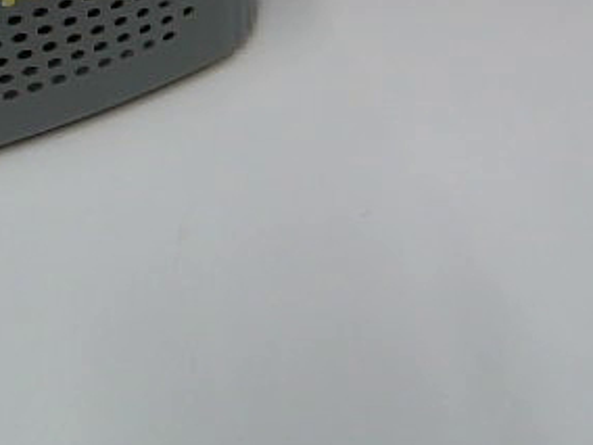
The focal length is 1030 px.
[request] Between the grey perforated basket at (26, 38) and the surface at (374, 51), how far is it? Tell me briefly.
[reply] Roughly 6.3 in.
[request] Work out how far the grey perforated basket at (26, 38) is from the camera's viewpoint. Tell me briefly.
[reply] 15.6 in.
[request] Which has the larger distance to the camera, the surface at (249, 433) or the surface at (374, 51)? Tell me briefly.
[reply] The surface at (374, 51) is deeper.
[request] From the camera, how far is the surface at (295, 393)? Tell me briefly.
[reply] It's roughly 15.1 in from the lens.
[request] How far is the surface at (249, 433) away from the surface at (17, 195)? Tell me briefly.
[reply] About 5.7 in apart.
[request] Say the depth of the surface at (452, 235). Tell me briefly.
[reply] Its depth is about 16.3 in.
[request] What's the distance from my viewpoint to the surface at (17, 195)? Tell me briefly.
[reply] 17.2 in from the camera.
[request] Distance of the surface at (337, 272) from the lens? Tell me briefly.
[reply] 16.1 in.
